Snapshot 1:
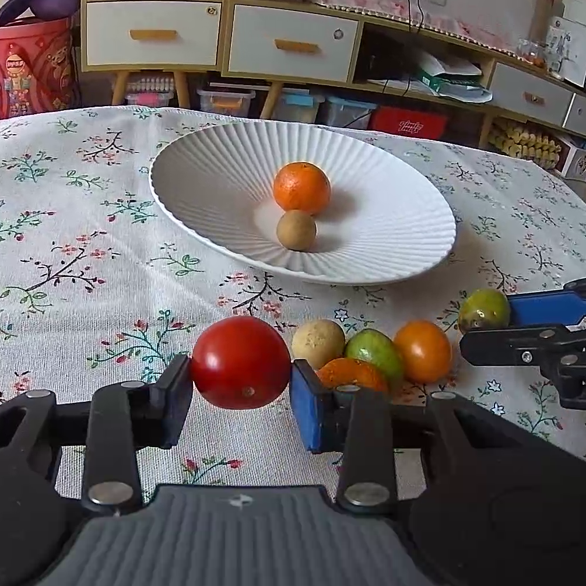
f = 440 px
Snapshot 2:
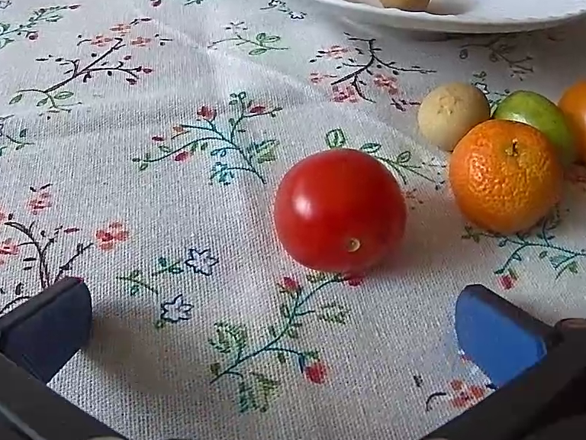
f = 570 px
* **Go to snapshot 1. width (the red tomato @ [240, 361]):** 3.4 cm
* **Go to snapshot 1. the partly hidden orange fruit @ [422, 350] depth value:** 20.5 cm
